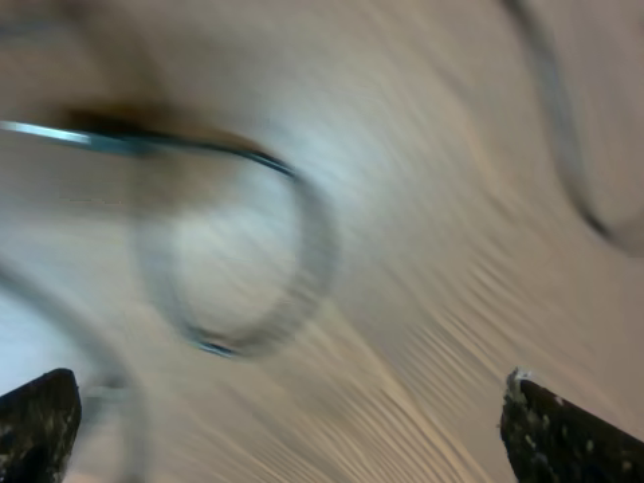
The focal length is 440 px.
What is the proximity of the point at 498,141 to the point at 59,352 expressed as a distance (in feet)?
0.827

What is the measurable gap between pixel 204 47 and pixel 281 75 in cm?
3.5

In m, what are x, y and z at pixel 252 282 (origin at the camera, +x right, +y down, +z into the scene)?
(-0.036, 0.021, 0.222)

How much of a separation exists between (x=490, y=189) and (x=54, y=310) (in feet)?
0.780

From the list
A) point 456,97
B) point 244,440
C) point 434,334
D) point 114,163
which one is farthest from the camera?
point 434,334

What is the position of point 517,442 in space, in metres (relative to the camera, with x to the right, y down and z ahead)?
(0.040, 0.041, 0.091)

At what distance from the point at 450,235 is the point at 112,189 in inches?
7.22

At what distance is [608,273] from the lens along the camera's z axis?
326mm

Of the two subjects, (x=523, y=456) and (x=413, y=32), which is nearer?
(x=523, y=456)

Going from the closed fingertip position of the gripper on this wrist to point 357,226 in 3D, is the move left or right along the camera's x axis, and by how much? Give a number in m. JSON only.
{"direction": "right", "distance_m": 0.025}

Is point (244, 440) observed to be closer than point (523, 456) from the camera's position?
No

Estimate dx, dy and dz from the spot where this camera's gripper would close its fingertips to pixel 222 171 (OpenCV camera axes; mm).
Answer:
(-39, -66, 101)

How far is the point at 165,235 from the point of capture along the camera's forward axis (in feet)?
0.645

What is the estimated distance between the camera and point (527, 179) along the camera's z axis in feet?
0.874

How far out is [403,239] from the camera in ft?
0.816

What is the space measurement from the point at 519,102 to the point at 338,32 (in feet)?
0.372

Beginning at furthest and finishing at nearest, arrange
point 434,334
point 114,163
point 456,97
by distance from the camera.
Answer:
point 434,334, point 456,97, point 114,163

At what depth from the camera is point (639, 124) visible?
0.282m

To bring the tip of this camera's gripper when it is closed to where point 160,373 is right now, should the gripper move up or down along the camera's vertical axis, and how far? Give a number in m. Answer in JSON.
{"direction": "down", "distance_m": 0.035}

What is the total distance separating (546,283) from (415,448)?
150mm

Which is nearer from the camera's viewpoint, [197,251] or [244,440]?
[197,251]

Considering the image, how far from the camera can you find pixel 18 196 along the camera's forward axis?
6.65 inches

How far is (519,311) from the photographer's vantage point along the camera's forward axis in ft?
1.006

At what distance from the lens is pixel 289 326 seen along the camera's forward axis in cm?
24.1

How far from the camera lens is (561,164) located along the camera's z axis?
0.271m

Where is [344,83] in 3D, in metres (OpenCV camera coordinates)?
(0.010, -0.074, 0.204)

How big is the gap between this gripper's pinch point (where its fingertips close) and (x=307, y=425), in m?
0.197
